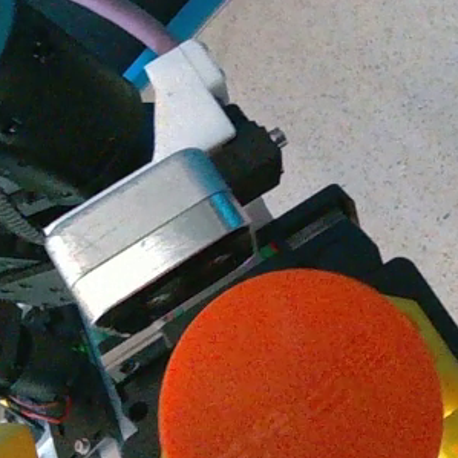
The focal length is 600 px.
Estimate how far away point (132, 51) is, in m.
0.76
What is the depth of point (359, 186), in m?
0.49
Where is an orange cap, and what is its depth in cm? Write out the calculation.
Pixel: (302, 414)
Endpoints: (160, 415), (441, 415)
Span in pixels = 441 − 160 = 281 px
Physical span ≈ 4.7 cm
Depth = focal length × physical span ÷ span in pixels = 600 × 4.7 ÷ 281 = 10.0 cm
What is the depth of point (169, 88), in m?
0.15
